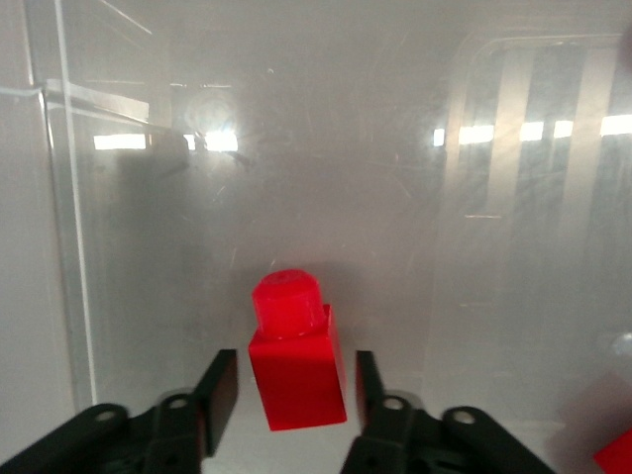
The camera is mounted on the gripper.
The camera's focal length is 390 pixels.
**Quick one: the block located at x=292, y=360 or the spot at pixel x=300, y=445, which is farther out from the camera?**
The spot at pixel x=300, y=445

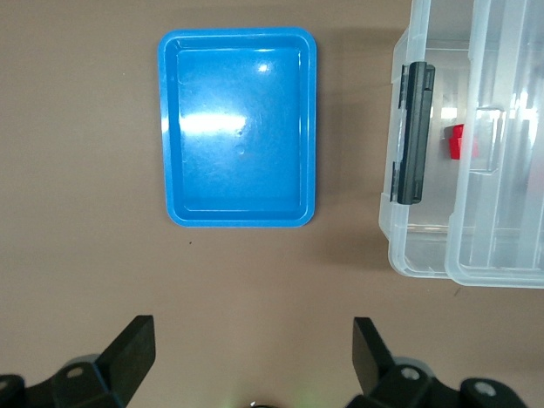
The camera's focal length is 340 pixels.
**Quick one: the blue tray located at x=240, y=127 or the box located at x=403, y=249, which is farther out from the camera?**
The blue tray

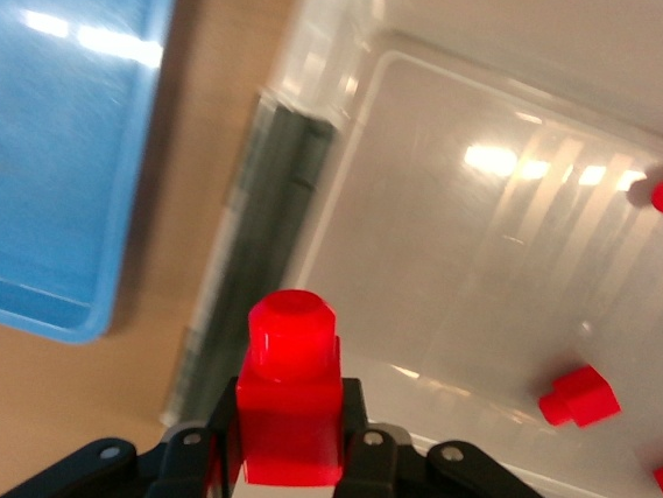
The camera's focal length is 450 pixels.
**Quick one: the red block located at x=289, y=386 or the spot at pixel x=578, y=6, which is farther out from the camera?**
The spot at pixel x=578, y=6

